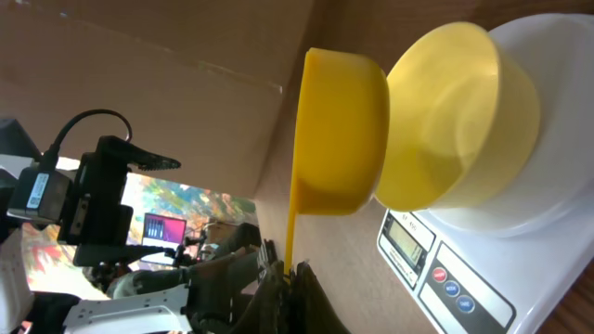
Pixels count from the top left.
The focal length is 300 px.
How far laterally do the gripper fingers have to travel to be aligned with the yellow scoop located at (349,148)?
1.9 cm right
How far laterally do the gripper fingers have to travel to be aligned with the scale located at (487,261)?
A. 12.2 cm right
B. 12.2 cm left
A
wrist camera: gripper needs up or down to point at the yellow scoop located at (349,148)?
A. up
B. down
A
If the hand keeps moving straight where it points, how far until the fingertips are level with the scale?
A. 26.7 cm
B. 4.1 cm
C. 7.6 cm
D. 14.2 cm
C
How far forward must the end effector still travel before its fingertips come level with the yellow scoop located at (349,148)?
A. 1.3 cm
B. 0.4 cm
C. 0.7 cm
D. 2.5 cm
D
